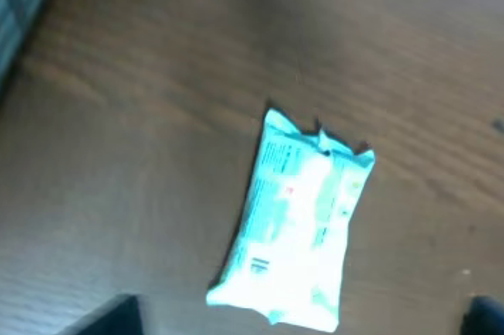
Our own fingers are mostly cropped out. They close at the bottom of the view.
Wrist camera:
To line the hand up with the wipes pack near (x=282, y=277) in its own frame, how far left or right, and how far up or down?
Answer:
left: 1.1 cm / down: 12.6 cm
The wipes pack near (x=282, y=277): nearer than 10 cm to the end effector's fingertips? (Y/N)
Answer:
N
